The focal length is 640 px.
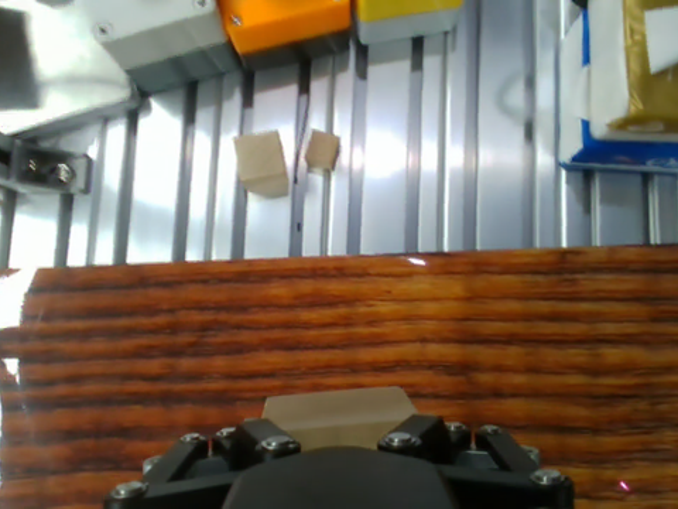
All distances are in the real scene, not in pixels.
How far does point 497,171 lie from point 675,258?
0.432ft

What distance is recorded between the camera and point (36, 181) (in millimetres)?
428

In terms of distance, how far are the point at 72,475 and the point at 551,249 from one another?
34.9cm

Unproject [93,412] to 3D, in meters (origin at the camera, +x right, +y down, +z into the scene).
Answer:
(-0.161, 0.104, 0.426)

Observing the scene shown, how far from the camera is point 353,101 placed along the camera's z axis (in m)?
0.45

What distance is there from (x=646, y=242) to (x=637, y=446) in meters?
0.13

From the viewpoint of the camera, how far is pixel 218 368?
42.7cm

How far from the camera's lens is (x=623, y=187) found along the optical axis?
437 millimetres

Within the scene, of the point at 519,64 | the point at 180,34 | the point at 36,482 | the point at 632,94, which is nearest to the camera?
the point at 632,94

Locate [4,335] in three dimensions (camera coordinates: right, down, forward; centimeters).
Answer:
(-22.4, 5.4, 43.4)

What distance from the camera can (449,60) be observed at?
453 millimetres

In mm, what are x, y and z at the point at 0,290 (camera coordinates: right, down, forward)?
(-229, 24, 439)

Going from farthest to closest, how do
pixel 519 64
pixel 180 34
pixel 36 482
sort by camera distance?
pixel 519 64 > pixel 36 482 > pixel 180 34

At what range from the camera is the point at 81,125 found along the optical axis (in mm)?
451

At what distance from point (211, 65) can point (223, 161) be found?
0.07 metres

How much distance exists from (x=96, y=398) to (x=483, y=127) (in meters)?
0.32

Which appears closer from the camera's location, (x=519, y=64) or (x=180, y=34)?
(x=180, y=34)

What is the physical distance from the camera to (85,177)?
44.4 centimetres

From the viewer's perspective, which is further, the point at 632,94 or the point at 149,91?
the point at 149,91

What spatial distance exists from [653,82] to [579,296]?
147mm

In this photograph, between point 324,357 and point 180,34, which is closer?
point 180,34

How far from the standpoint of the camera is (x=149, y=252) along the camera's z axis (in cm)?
44.1

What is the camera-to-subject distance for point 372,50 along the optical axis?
0.46 meters
